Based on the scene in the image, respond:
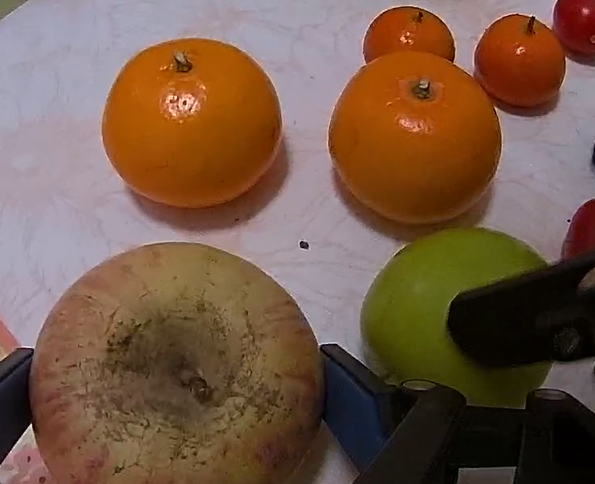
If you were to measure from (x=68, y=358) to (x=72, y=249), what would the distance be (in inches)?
3.74

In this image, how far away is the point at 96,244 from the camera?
204mm

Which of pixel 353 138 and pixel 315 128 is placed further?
pixel 315 128

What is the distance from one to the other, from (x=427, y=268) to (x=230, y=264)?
0.05 metres

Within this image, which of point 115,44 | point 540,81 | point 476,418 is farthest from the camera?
point 115,44

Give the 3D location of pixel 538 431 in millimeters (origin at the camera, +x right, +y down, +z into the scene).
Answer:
(40, 30, 88)

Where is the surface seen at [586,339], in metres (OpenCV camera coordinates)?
(0.050, 0.017, 0.094)

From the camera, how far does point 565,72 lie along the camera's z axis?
0.812 ft

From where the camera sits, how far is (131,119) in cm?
18.0

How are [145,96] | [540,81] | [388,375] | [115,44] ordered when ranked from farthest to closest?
[115,44], [540,81], [145,96], [388,375]

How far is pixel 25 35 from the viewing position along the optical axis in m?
0.27

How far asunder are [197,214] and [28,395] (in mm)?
103

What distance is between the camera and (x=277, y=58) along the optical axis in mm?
251

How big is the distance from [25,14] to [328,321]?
0.23 m

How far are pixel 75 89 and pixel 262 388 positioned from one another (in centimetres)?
18.1

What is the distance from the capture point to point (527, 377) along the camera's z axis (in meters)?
0.14

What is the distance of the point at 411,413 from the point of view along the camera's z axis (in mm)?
97

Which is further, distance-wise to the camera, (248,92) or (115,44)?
(115,44)

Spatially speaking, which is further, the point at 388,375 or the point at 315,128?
the point at 315,128

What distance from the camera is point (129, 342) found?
11.9cm

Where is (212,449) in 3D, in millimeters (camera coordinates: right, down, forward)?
(-16, 42, 116)

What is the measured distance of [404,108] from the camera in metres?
0.18

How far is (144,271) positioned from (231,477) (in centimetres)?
4.8
